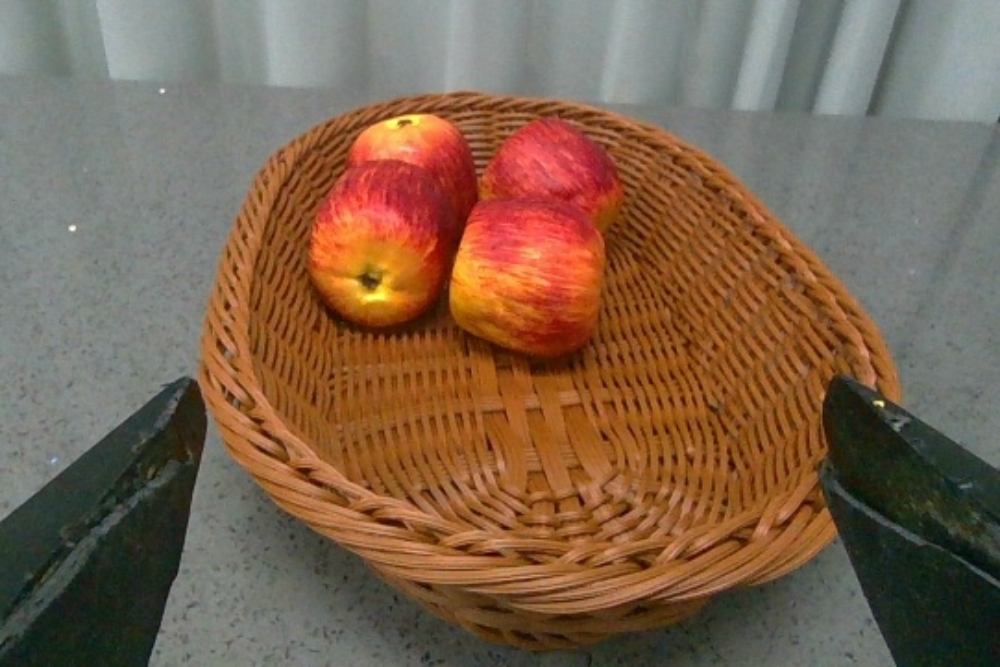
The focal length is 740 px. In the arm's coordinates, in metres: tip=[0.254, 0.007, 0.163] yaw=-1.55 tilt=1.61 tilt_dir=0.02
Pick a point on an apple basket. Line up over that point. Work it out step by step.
Apple basket: at (566, 501)
Going straight down, the gripper lands: below the picture
Error right in the picture ≈ 0.042 m
Error up in the picture ≈ 0.104 m
Picture right, in the arm's axes = (cos(yaw), sin(yaw)) = (cos(-1.55), sin(-1.55)) = (0.021, -1.000)
Picture up, in the arm's axes = (-sin(yaw), cos(yaw)) = (1.000, 0.021)
Move = error right × picture right + error up × picture up = 0.042 × (0.021, -1.000) + 0.104 × (1.000, 0.021) = (0.105, -0.040) m
New position = tip + move = (0.254, 0.007) + (0.105, -0.040) = (0.359, -0.033) m
Distance to move = √(0.105² + (-0.040)²) = 0.112 m
Lined up before the move (within 0.02 m)? 0.112 ≥ 0.02, so no
